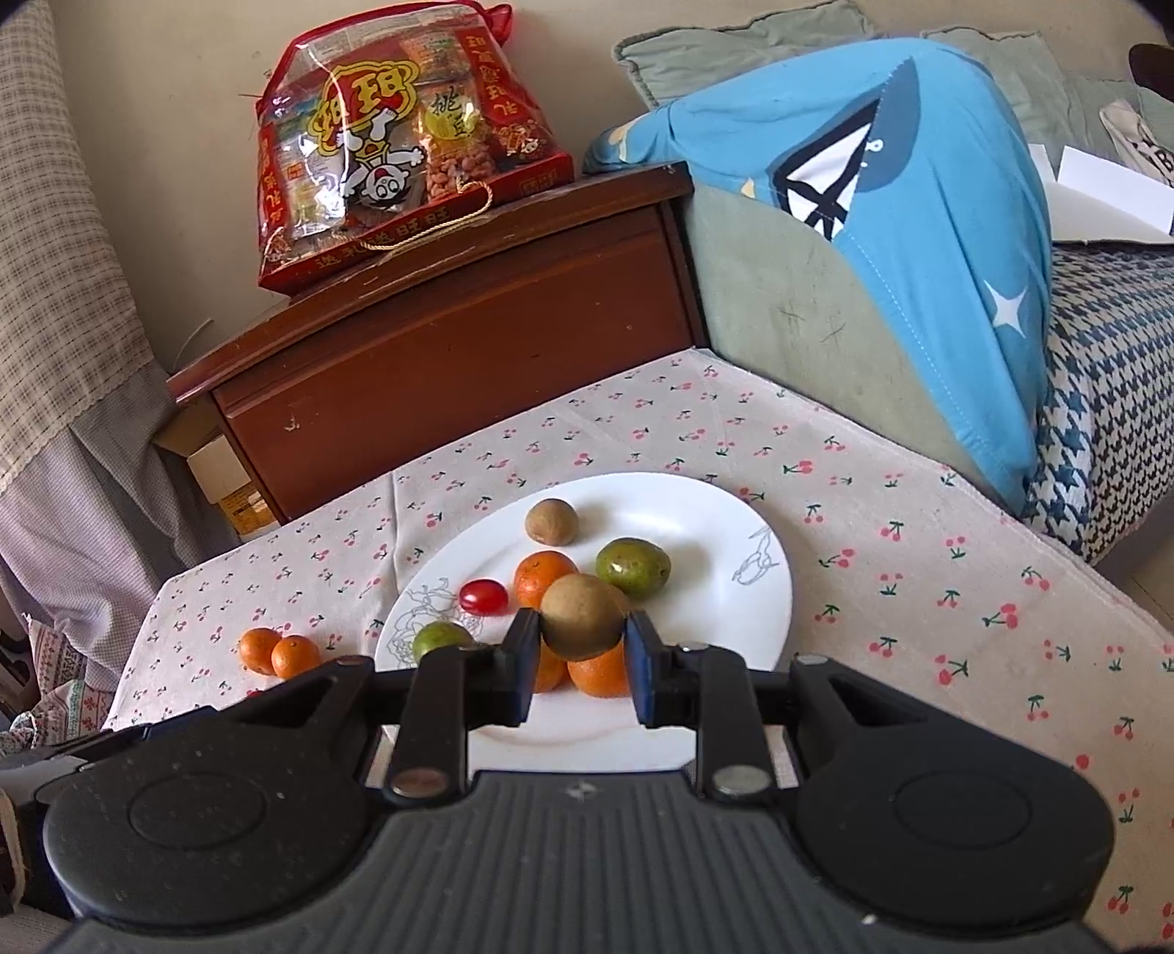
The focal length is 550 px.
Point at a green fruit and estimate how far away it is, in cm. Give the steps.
Location: (633, 564)
Edge pixels: (604, 547), (664, 584)
Size in pixels = √((664 - 604)² + (584 - 547)²) = 70 px
Physical size ≈ 3.3 cm
Depth = focal length · physical size / size in pixels = 550 · 3.3 / 70 = 25.9 cm
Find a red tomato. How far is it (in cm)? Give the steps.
Location: (483, 597)
Edge pixels: (458, 597), (508, 597)
Size in pixels = 508 - 458 = 50 px
Physical size ≈ 2.6 cm
Depth = focal length · physical size / size in pixels = 550 · 2.6 / 50 = 28.6 cm
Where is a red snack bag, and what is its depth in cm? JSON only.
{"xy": [385, 111], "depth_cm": 46.9}
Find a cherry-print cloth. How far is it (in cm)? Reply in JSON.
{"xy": [923, 588], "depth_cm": 20.5}
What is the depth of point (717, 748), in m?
0.065
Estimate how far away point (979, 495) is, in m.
0.216
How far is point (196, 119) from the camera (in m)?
0.544
